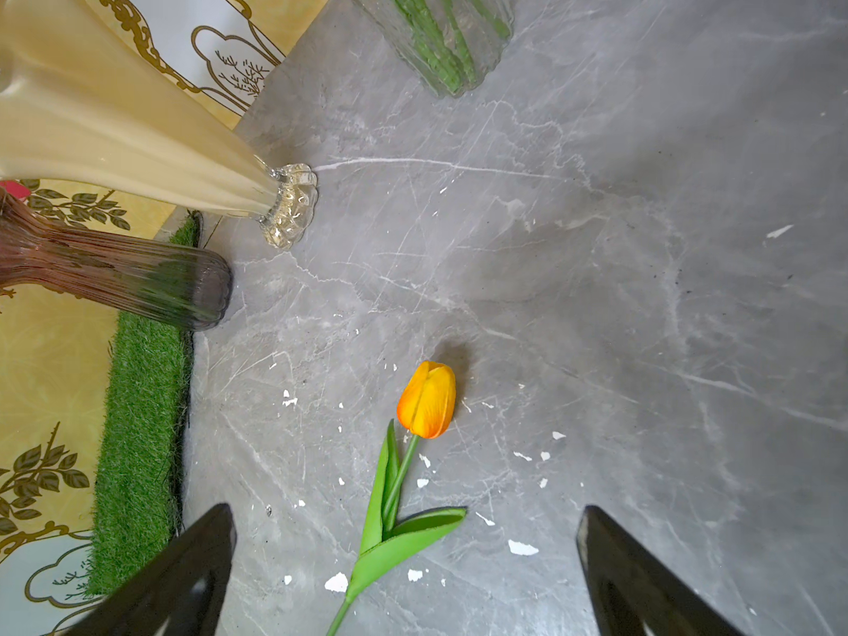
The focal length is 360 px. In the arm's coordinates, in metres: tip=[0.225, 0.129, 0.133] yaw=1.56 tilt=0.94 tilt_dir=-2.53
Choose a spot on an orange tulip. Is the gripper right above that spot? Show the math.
Orange tulip: at (425, 407)
Where the gripper would land: (553, 470)
Offset right in the picture: about -0.063 m
Offset up in the picture: about 0.031 m
Picture right, in the arm's axes = (cos(yaw), sin(yaw)) = (cos(1.56), sin(1.56)) = (0.011, 1.000)
Picture up, in the arm's axes = (-sin(yaw), cos(yaw)) = (-1.000, 0.011)
Move = offset right * picture right + offset up * picture up = -0.063 * (0.011, 1.000) + 0.031 * (-1.000, 0.011) = (-0.032, -0.063) m
New position = tip + move = (0.225, 0.129) + (-0.032, -0.063) = (0.193, 0.066) m
Distance to move = sqrt((-0.032)^2 + (-0.063)^2) = 0.071 m
Lined up (within 0.02 m)? 0.071 >= 0.02, so no
